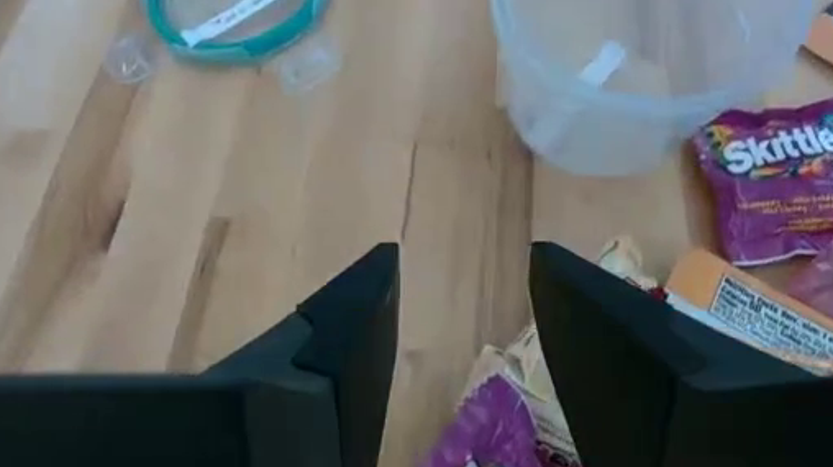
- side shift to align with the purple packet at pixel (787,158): 15.6cm to the right
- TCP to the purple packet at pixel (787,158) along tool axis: 13.2cm
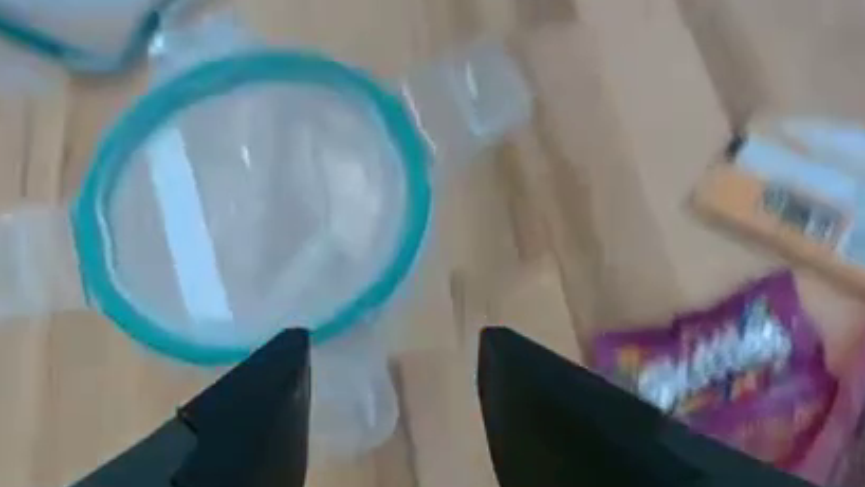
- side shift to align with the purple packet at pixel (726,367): 13.1cm to the right
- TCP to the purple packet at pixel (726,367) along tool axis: 12.2cm
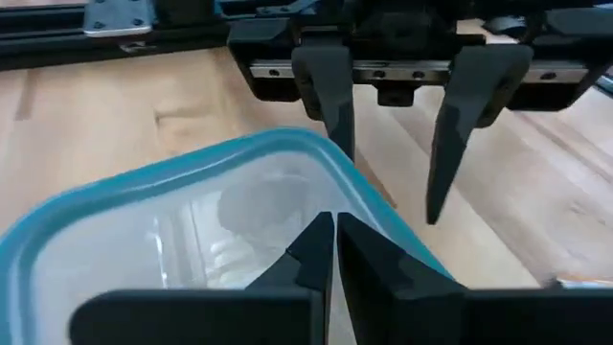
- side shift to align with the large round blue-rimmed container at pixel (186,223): 8.3cm to the left
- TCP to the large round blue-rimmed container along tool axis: 6.5cm
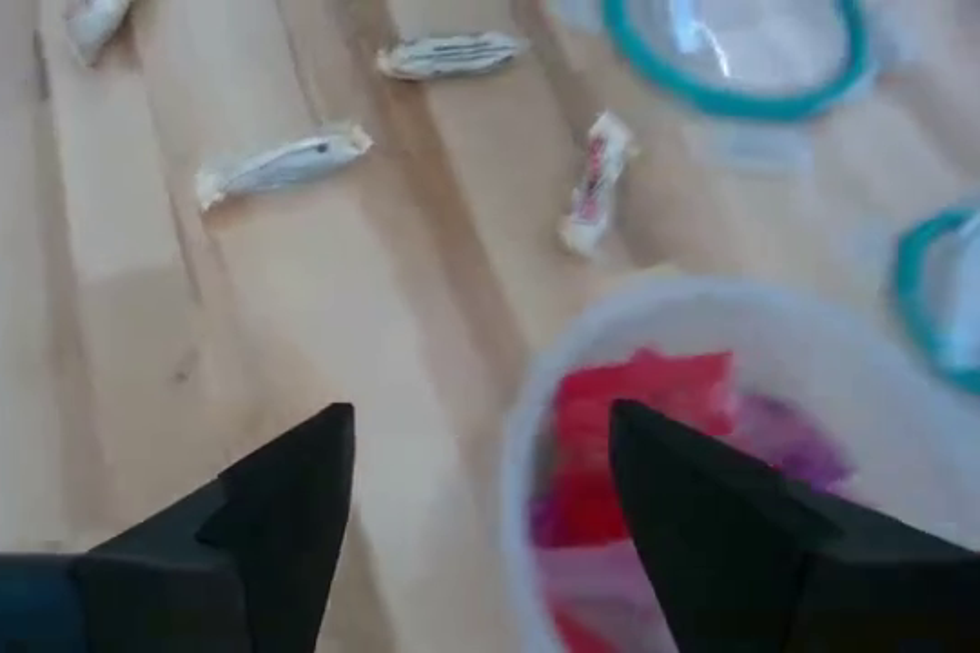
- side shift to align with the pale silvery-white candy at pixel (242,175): 9.7cm to the left
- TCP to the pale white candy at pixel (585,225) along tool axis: 18.8cm
